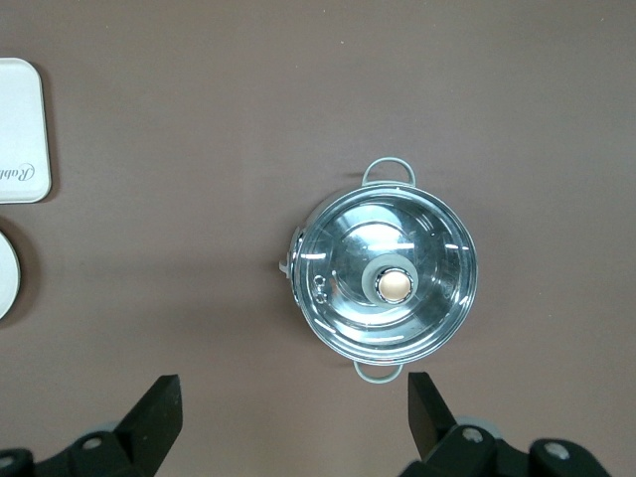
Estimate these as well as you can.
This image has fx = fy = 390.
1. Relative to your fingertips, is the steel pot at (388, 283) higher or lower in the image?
higher
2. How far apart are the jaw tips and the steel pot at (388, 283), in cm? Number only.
29.9
